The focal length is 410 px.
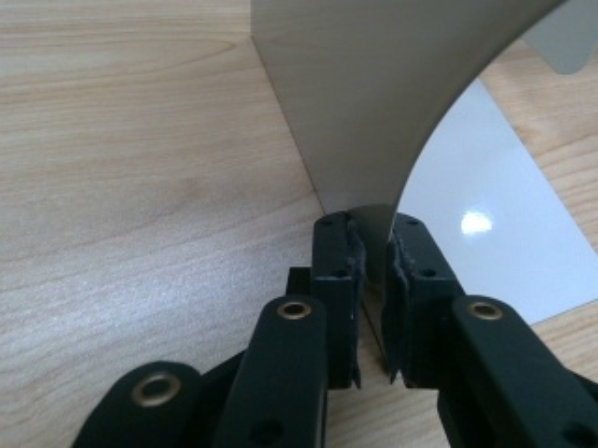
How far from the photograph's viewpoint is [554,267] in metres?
0.125

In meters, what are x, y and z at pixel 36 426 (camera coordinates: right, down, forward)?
(-0.057, 0.044, 0.092)

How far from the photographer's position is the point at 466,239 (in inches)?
4.99

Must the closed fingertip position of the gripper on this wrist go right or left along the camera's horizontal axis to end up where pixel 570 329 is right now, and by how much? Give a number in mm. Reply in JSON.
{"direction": "right", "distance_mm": 64}

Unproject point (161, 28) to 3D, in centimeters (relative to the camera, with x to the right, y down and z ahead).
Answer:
(-5.1, -7.3, 15.6)

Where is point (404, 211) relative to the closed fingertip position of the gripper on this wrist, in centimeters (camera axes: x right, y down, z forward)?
(1.7, -1.2, 1.7)

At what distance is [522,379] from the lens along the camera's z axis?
5.2cm

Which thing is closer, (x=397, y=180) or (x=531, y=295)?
(x=397, y=180)

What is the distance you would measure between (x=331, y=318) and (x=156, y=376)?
31mm

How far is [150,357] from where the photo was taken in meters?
0.101

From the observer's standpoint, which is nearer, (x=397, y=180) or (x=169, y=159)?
(x=397, y=180)

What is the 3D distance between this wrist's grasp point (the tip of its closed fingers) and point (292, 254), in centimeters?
2.0

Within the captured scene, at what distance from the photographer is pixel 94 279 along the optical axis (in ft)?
0.356

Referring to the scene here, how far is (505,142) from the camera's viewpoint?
14.9cm

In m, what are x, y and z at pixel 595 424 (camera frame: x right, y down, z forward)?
(0.034, 0.023, 0.044)

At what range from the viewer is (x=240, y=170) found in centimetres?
13.0

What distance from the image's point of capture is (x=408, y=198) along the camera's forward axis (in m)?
0.132

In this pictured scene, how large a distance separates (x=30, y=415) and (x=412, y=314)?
0.086 meters

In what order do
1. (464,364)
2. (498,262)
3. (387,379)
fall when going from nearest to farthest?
(464,364), (387,379), (498,262)

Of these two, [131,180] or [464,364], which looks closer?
[464,364]

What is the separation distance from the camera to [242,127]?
138 millimetres

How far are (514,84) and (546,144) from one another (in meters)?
0.033

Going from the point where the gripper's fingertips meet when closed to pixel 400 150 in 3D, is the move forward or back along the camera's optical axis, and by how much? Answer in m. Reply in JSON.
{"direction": "back", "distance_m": 0.042}

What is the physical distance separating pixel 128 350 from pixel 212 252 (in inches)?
1.25

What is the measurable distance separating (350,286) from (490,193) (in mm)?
87

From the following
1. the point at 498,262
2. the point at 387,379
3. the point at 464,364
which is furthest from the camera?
the point at 498,262

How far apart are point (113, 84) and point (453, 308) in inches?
5.11
